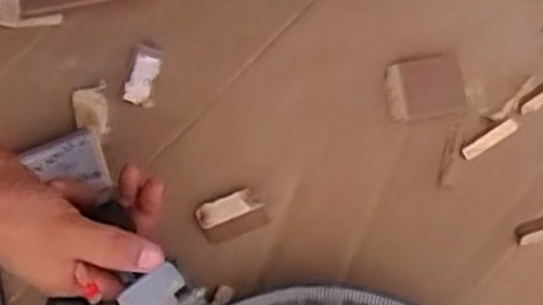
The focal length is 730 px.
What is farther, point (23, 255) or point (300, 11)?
point (300, 11)

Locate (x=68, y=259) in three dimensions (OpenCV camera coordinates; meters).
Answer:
(-0.127, 0.067, 0.485)

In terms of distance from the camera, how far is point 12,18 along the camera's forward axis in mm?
595

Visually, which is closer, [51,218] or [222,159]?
[51,218]

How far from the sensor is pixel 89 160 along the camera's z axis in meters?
0.57

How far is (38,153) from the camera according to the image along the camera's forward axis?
1.890 ft

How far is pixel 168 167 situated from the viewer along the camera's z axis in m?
0.60

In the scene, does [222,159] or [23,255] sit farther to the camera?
[222,159]

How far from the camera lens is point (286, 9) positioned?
0.61 m

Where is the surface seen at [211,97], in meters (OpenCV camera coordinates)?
(-0.048, -0.046, 0.606)

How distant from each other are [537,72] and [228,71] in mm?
254

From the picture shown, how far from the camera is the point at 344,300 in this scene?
0.51 meters

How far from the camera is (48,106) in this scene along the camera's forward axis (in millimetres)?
617

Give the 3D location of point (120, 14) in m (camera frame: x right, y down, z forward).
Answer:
(-0.126, -0.117, 0.625)

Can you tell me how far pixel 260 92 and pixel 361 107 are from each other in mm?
84

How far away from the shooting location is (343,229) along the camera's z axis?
570 mm

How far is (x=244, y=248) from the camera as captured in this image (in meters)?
0.58

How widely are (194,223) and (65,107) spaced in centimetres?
14.7

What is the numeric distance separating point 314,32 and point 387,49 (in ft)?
0.21

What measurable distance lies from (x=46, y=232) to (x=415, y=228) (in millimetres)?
265

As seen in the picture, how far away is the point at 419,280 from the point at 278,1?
258 millimetres
